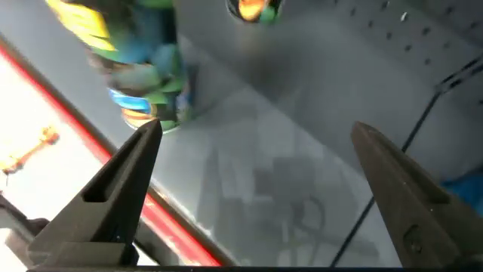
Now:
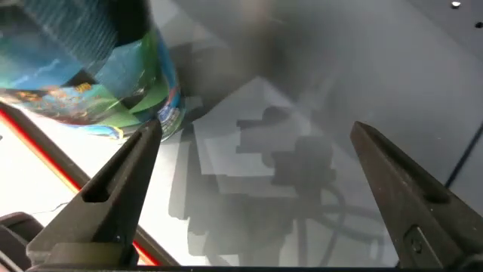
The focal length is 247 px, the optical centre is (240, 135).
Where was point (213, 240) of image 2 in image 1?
[213, 204]
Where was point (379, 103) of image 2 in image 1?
[346, 104]
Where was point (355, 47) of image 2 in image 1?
[325, 64]
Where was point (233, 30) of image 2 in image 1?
[230, 53]
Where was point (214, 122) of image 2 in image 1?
[215, 117]
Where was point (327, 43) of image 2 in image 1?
[303, 61]
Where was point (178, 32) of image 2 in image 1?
[188, 55]
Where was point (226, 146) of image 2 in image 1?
[223, 135]
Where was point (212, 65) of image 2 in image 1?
[213, 77]
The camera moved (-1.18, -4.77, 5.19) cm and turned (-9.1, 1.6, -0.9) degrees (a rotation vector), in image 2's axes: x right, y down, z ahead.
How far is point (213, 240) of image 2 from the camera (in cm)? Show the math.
In image 1: (213, 204)
Lens distortion: small
Corrected for the turn = (213, 204) rotated by (9.1, -1.6, 0.9) degrees = (206, 163)
Parallax in y = 163 - 240 = -77 px
Pixels from centre = 163 - 135 = 28 px
Depth = (focal length × move down - pixels from centre × move ahead) / parallax = (247 × (-4.77) - 28 × 5.19) / (-77) = (-1178.19 - 145.32) / (-77) = -1323.51 / (-77) = 17.2 cm
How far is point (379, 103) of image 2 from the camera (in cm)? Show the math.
In image 1: (346, 104)
Lens distortion: small
Corrected for the turn = (346, 104) rotated by (9.1, -1.6, 0.9) degrees = (342, 65)
Parallax in y = 65 - 103 = -38 px
Pixels from centre = 65 - 135 = -70 px
Depth = (focal length × move down - pixels from centre × move ahead) / parallax = (247 × (-4.77) - (-70) × 5.19) / (-38) = (-1178.19 - (-363.3)) / (-38) = -814.89 / (-38) = 21.4 cm
